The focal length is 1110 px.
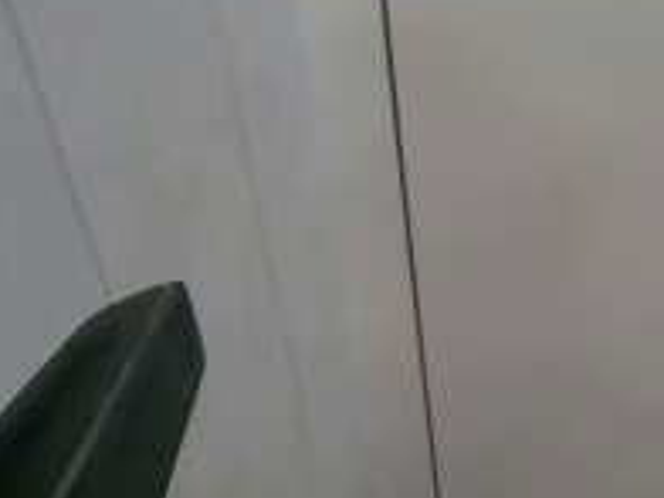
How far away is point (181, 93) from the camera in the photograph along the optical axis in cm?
33.8

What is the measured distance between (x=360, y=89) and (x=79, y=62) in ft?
0.73

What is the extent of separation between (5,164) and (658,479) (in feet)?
1.37

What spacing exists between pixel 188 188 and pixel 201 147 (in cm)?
1.9

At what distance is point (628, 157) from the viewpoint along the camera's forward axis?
0.44m

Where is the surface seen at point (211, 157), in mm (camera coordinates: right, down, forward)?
(-36, -28, 364)

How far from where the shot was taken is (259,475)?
1.367 feet

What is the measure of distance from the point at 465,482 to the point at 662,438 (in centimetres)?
11.4

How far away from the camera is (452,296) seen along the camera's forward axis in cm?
51.1

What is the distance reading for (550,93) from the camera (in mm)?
431

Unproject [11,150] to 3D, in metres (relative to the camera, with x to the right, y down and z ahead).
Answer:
(-0.064, -0.019, 0.245)

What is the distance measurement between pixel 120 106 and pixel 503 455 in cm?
34.3

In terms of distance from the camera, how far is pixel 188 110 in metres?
0.34

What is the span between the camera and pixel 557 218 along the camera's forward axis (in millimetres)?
467

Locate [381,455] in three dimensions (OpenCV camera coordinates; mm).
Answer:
(28, 116, 616)

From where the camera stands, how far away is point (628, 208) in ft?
1.50

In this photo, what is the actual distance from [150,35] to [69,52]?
0.05 metres

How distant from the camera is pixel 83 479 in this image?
0.10 m
